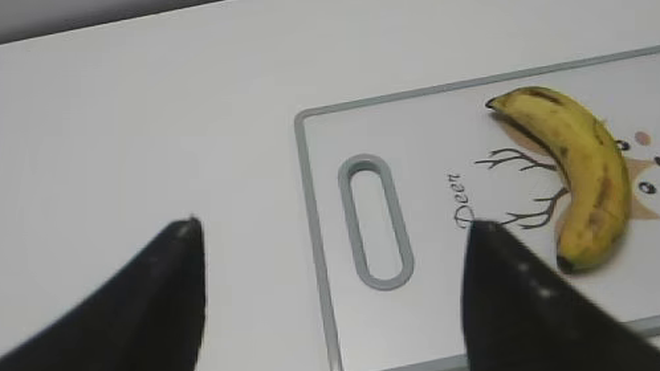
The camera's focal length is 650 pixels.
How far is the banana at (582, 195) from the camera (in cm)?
46.5
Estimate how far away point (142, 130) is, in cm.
55.2
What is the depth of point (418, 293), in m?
0.422
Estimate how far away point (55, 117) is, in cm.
57.6
